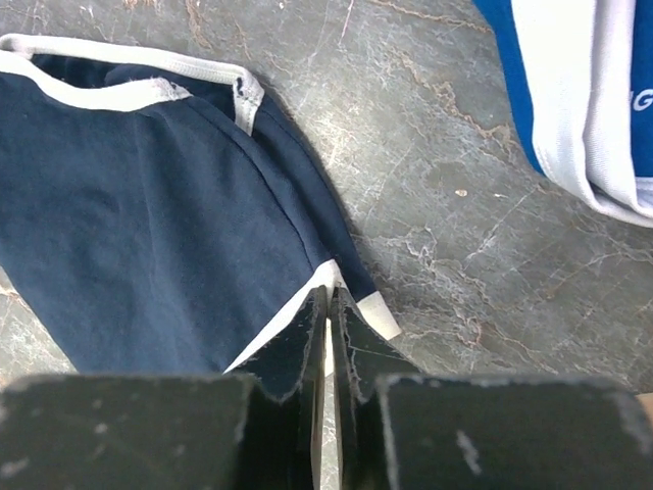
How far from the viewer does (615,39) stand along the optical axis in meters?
0.103

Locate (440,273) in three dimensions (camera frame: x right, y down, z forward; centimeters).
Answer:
(4.0, 1.0, 15.6)

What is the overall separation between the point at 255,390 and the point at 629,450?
0.029 m

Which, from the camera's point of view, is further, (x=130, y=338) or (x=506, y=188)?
(x=130, y=338)

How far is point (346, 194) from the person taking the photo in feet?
0.537

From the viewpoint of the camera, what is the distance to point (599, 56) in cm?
10.5

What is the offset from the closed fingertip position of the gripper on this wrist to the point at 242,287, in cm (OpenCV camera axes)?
(-3.4, 0.0, 2.8)

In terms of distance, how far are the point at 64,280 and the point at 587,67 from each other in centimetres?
21.8

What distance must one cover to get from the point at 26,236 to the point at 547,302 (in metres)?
0.224

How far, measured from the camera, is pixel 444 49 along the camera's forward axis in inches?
5.70

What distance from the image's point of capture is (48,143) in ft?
0.646

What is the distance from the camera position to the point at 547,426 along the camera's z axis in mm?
32

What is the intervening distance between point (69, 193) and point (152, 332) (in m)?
0.072

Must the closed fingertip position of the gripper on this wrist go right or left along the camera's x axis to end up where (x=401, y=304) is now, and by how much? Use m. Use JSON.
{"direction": "right", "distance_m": 0.027}

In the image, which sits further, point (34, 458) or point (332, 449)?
point (332, 449)

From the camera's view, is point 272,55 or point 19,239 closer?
point 272,55

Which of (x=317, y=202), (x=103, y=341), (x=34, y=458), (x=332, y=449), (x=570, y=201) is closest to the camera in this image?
(x=34, y=458)

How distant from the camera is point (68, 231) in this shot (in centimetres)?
20.1

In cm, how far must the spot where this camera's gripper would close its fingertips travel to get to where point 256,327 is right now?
4.4

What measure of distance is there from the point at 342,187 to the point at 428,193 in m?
0.031

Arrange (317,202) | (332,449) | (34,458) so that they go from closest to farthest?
(34,458)
(317,202)
(332,449)

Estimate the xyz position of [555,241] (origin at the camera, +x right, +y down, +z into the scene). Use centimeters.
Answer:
(7.5, -0.1, 14.2)

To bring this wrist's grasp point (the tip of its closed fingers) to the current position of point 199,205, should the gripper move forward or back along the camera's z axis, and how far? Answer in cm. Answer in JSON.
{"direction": "forward", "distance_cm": 2.5}

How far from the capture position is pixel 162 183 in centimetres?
17.6

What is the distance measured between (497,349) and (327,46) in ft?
0.405

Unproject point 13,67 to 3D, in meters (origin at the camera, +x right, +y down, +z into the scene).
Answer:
(-0.136, -0.077, 0.192)

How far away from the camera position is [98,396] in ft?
0.111
